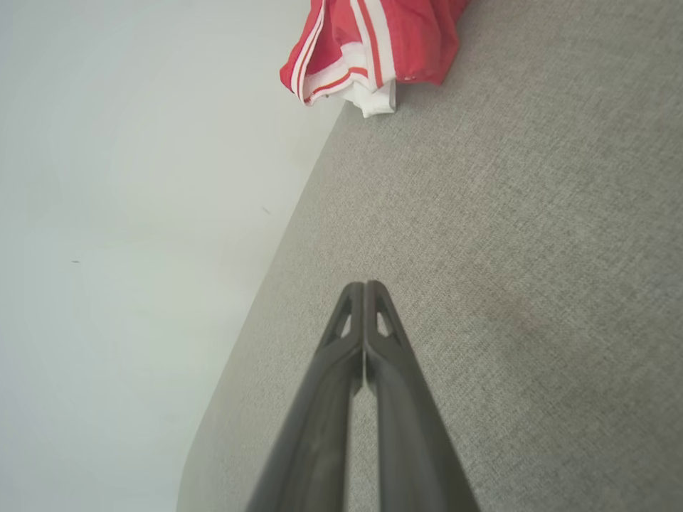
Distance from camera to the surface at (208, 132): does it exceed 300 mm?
Yes
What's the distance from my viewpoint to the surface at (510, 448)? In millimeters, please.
123 mm
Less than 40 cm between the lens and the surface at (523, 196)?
Yes
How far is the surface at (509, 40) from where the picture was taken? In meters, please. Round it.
0.20 m
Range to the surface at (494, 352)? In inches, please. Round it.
6 in
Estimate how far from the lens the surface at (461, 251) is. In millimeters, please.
175 mm
